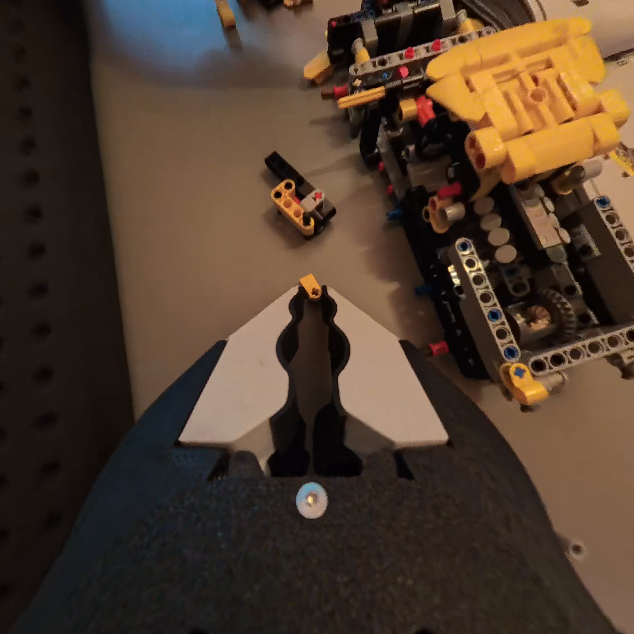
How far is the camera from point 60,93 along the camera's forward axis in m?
0.161

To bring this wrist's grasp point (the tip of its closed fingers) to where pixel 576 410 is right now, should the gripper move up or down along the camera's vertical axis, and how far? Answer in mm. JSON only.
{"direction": "down", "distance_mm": 65}

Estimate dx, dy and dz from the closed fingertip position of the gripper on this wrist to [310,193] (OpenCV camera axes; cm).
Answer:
(-0.3, -5.6, 0.2)

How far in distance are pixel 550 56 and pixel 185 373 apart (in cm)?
17.6

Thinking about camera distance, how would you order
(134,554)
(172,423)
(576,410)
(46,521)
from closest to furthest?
(134,554) < (172,423) < (46,521) < (576,410)

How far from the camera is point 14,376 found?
0.420 ft

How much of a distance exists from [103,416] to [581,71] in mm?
251

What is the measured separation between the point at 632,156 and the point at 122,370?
319 millimetres

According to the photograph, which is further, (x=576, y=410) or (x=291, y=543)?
(x=576, y=410)

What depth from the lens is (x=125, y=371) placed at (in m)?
0.143

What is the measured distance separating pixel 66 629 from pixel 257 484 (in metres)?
0.029

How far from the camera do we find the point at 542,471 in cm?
13.6

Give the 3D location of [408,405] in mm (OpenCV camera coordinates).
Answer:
(25, 24, 72)

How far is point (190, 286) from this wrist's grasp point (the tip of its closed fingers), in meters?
0.074

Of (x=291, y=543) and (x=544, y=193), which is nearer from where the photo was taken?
(x=291, y=543)

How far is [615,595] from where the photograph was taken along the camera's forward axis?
0.409 feet

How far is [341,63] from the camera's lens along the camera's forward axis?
0.595ft

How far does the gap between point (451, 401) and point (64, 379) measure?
0.168m

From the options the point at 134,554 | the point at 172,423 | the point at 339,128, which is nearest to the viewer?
the point at 134,554

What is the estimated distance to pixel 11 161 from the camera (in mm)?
148

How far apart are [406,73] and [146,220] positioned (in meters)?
0.174

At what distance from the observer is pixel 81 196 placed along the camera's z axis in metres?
0.152

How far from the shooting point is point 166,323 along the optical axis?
6.01 inches

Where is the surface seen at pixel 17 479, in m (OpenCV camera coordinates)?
(-0.135, 0.073, 0.120)

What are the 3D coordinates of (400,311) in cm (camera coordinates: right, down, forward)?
(4.8, -0.3, 15.3)

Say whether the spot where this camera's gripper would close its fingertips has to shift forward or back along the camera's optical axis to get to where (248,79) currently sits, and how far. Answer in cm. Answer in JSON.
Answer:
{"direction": "forward", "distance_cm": 3.0}

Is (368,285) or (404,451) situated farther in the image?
(368,285)
